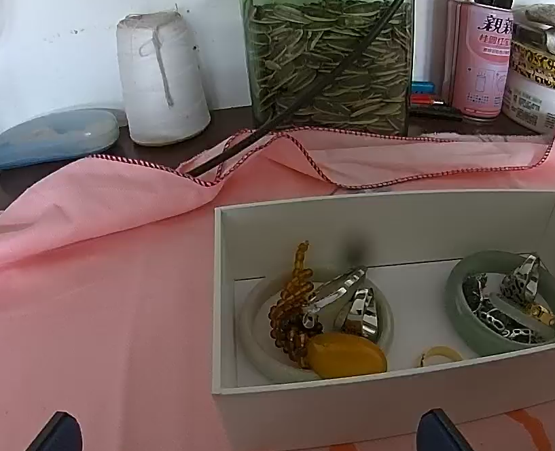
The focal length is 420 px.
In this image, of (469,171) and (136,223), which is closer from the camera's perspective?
(136,223)

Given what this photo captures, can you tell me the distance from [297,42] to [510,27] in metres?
0.230

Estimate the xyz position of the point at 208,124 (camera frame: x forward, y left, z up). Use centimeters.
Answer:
(38.3, 6.4, 9.6)

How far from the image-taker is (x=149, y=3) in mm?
338

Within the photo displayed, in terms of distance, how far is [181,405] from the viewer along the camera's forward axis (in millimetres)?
155

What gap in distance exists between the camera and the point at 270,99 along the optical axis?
0.944 ft

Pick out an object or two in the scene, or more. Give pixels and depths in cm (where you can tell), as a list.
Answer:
- amber stone (346, 355): 15.1 cm
- small pale ring (439, 352)
- white cardboard box (384, 409): 12.4 cm
- white bangle (260, 352)
- white thread spool (162, 77)
- green bangle (458, 305)

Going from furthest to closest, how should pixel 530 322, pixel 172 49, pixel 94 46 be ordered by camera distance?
1. pixel 94 46
2. pixel 172 49
3. pixel 530 322

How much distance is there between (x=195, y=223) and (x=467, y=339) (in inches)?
6.51

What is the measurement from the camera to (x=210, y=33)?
14.31 inches

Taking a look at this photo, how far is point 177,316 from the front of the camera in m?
0.193

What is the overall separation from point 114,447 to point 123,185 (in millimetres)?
146

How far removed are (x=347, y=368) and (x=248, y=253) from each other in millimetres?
75

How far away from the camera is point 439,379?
117mm

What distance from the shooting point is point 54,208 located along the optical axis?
22.2 centimetres

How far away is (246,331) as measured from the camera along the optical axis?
17.7 centimetres

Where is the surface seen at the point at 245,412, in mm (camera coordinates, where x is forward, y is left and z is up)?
(118, 9, -57)

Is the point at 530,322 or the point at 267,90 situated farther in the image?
the point at 267,90
